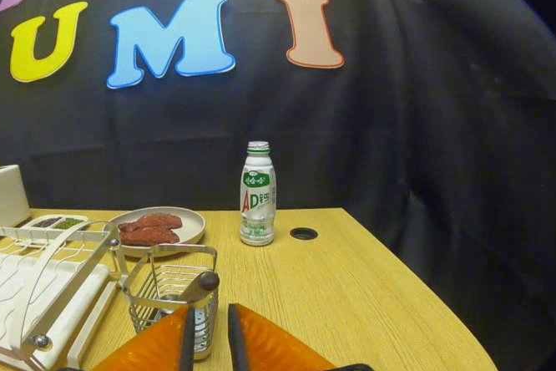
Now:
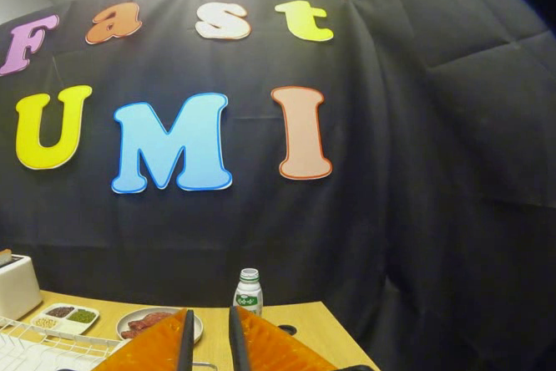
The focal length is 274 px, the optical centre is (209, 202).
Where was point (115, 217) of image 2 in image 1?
[111, 114]
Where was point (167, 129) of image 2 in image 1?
[164, 24]
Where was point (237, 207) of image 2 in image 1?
[243, 92]
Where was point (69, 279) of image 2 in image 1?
[61, 189]
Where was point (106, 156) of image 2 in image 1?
[101, 57]
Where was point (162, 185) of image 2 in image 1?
[160, 73]
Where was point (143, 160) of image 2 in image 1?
[139, 54]
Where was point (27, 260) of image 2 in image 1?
[13, 168]
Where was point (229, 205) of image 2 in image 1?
[234, 90]
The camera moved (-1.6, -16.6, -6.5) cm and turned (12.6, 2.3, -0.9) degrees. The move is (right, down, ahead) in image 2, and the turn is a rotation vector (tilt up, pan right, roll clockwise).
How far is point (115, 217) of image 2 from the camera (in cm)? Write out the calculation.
In image 1: (111, 114)
Lens distortion: too large to triangulate
Depth ≈ 75.3 cm
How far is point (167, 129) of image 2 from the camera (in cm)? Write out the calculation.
In image 1: (164, 24)
Lens distortion: too large to triangulate
Depth ≈ 73.7 cm
